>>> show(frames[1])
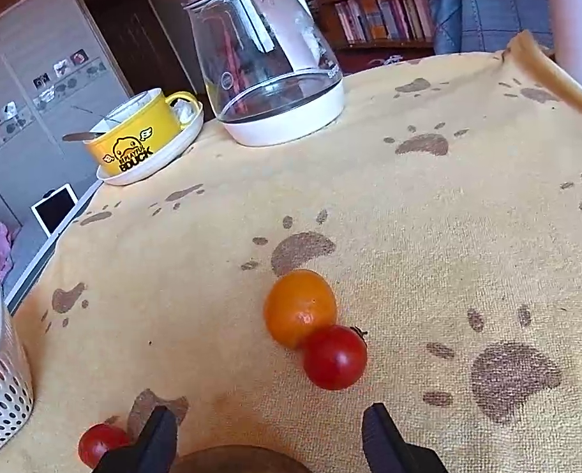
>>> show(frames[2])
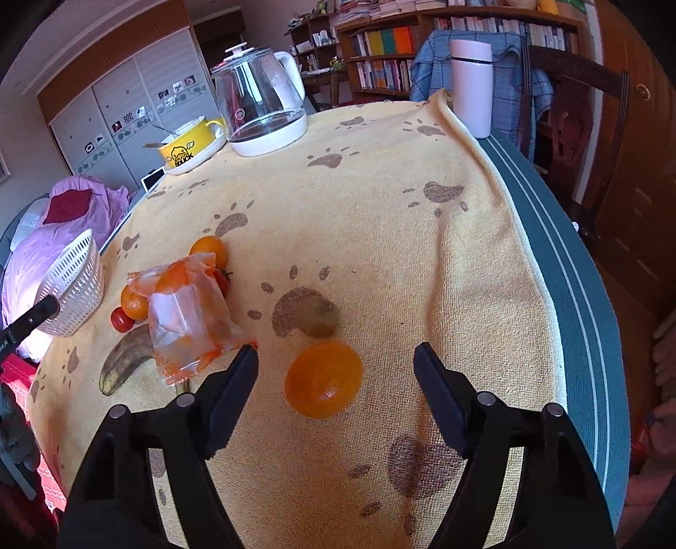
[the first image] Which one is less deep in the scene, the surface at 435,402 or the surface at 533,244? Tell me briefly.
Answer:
The surface at 435,402 is the nearer one.
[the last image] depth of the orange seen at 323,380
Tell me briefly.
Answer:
4.7 in or so.
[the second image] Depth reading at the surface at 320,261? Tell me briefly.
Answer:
Around 8.3 in.
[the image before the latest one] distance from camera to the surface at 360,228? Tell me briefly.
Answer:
It's roughly 10.3 in from the lens.
